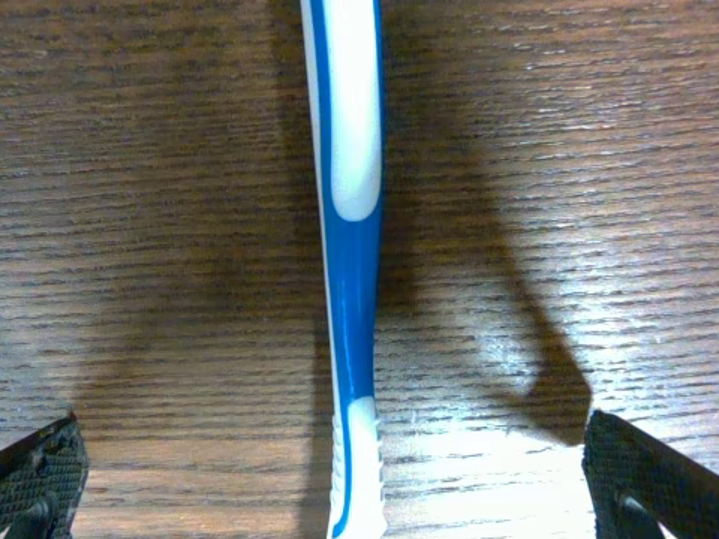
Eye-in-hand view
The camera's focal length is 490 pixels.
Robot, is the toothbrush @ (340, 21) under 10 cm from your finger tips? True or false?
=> True.
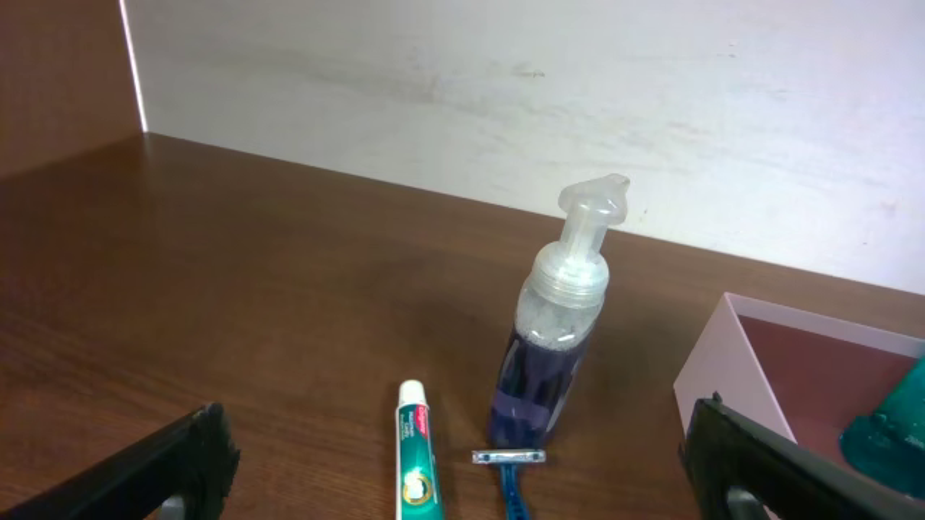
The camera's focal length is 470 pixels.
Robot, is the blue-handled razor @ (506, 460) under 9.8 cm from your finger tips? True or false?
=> False.
